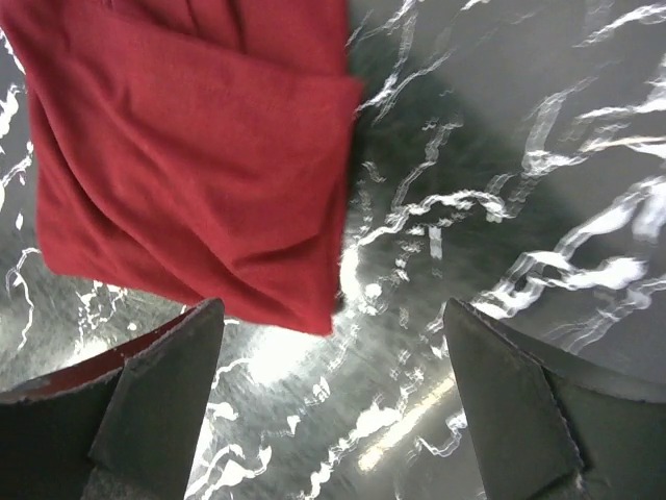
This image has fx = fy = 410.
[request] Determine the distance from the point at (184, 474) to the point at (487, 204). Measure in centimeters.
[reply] 18.6 centimeters
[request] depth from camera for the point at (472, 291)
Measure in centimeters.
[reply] 23.0 centimeters
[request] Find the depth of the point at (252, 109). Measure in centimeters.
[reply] 21.0 centimeters
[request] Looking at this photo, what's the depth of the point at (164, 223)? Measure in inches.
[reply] 9.0 inches
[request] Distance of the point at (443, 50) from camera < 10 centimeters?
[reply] no
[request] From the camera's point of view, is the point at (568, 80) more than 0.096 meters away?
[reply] yes
